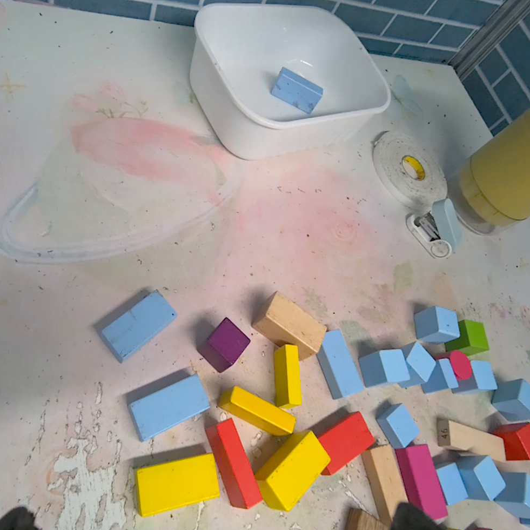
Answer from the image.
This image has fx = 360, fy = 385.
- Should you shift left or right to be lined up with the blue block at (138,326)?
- Left.
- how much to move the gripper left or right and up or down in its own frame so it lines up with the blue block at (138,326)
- Left 6.1 centimeters, down 6.4 centimeters.
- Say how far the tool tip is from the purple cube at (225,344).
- Approx. 21.2 centimeters.
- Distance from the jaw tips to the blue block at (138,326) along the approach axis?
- Approx. 19.8 centimeters.
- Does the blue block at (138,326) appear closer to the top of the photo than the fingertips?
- Yes.
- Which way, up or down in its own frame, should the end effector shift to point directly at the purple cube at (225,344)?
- Down.
